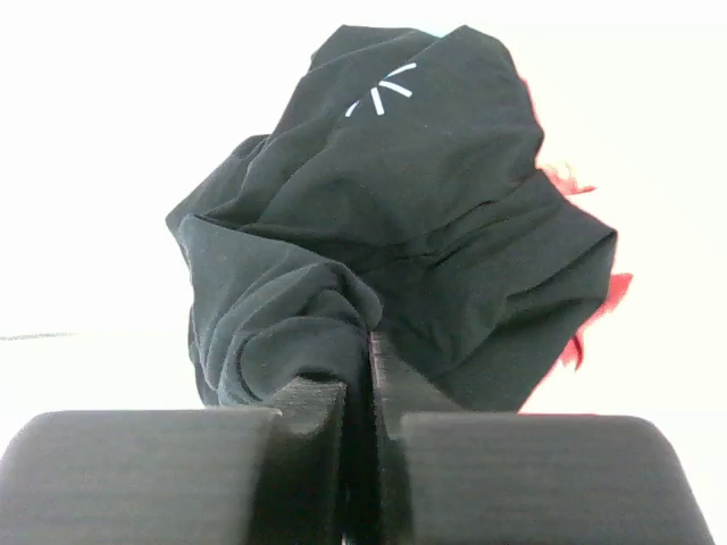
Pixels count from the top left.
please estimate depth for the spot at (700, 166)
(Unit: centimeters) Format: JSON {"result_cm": 30.2}
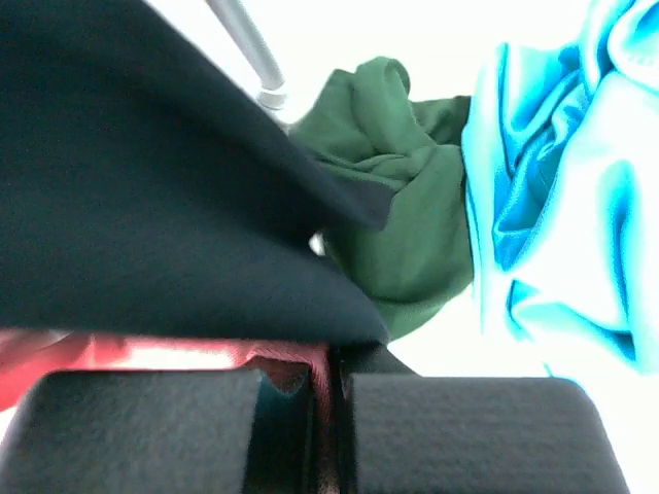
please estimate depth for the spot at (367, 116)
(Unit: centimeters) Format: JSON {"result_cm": 20.8}
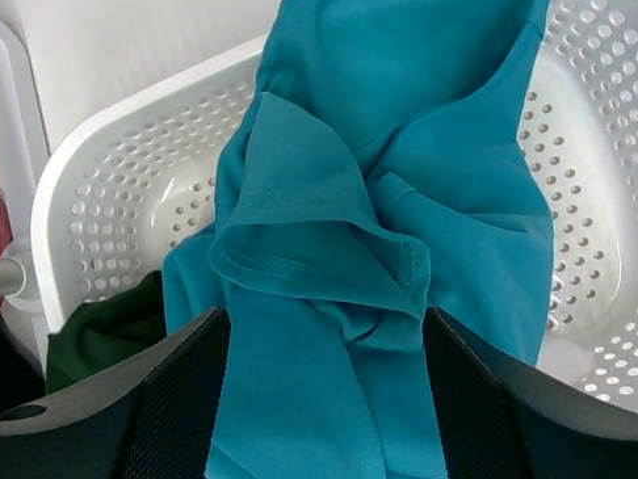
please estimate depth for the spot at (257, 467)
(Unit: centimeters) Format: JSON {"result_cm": 19.7}
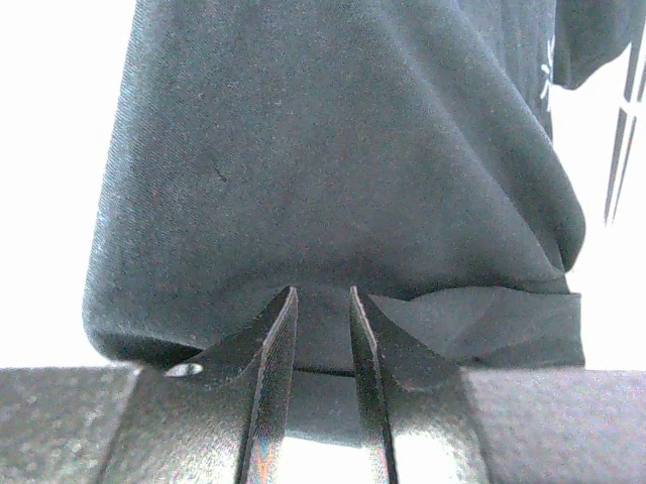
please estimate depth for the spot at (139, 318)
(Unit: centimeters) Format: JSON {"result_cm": 13.3}
